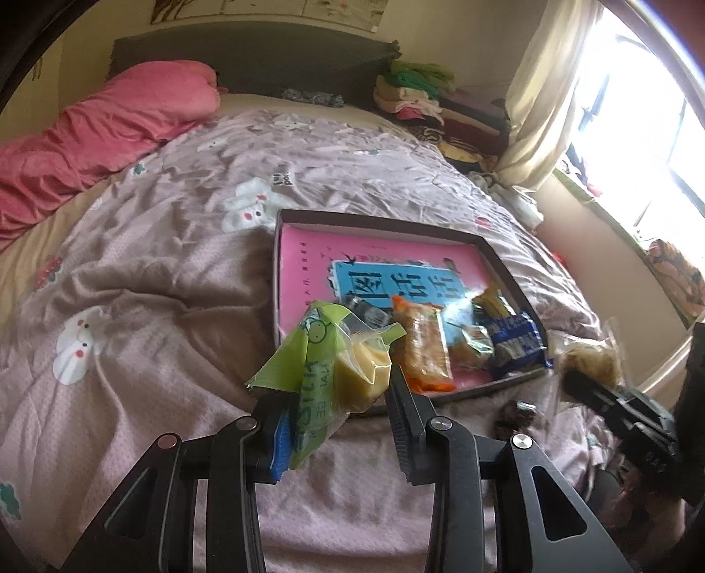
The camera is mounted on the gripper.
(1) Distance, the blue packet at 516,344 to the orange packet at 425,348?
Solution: 105 mm
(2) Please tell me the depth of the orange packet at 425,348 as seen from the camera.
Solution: 210 mm
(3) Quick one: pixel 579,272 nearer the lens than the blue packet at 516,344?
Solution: No
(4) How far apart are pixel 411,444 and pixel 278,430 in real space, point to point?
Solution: 41 mm
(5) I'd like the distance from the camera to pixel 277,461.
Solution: 68 mm
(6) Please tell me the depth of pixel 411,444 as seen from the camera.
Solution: 72 mm
